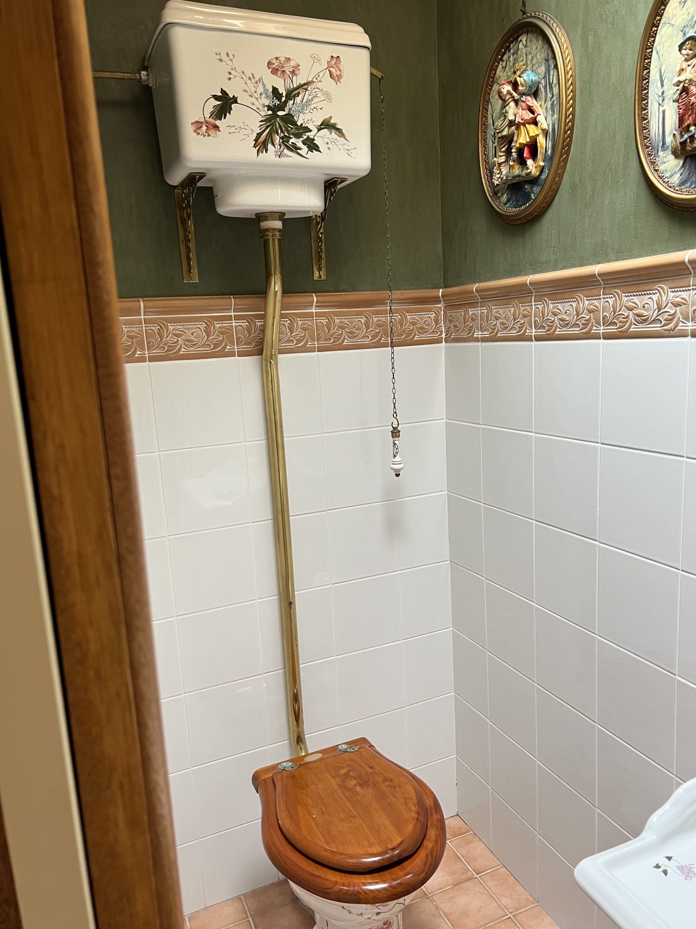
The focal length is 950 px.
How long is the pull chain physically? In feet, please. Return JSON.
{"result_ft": 2.9}
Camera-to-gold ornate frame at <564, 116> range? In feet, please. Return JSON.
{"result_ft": 5.7}
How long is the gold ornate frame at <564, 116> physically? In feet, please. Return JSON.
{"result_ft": 1.3}
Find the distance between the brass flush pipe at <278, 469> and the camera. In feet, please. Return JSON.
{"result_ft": 6.6}
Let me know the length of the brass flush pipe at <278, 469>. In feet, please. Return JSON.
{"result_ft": 3.8}
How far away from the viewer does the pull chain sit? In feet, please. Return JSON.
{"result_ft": 7.0}
